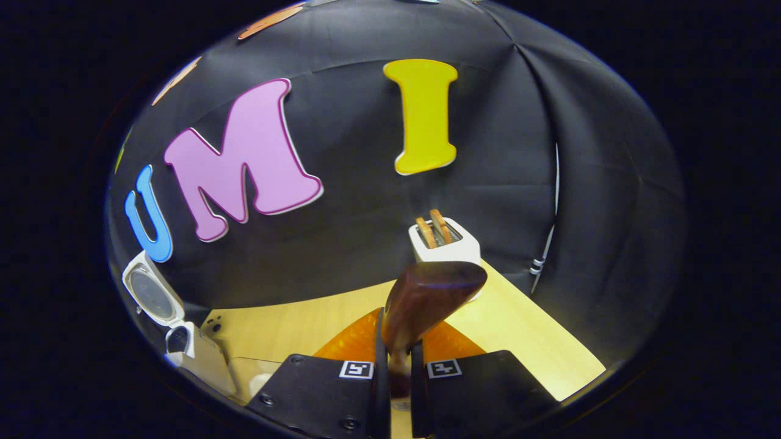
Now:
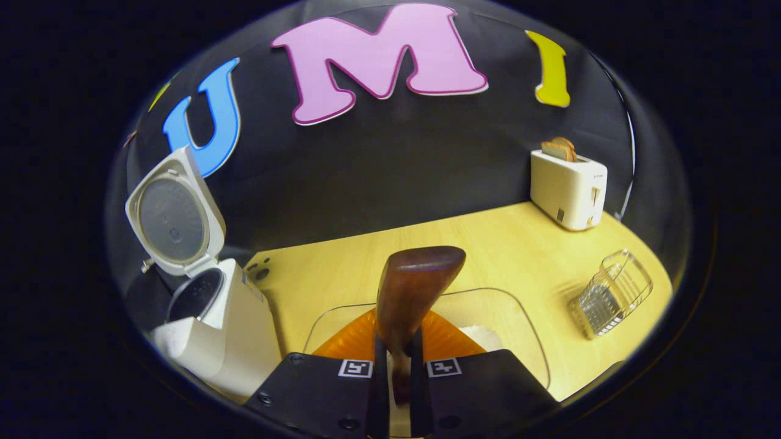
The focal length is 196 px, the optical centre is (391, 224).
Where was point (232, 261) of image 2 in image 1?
[191, 323]
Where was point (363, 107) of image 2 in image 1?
[235, 227]
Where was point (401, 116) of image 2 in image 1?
[263, 230]
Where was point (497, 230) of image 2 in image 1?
[369, 306]
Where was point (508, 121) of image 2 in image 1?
[363, 210]
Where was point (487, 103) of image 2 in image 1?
[337, 199]
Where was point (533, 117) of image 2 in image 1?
[399, 195]
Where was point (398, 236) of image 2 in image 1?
[298, 308]
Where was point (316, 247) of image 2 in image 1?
[249, 311]
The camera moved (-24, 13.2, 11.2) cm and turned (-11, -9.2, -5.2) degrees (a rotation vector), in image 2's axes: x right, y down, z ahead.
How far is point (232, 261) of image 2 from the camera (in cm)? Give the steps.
In image 1: (191, 323)
Lens distortion: too large to triangulate
Estimated depth ≈ 26.1 cm
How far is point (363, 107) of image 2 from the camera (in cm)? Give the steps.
In image 1: (235, 227)
Lens distortion: too large to triangulate
Estimated depth ≈ 27.5 cm
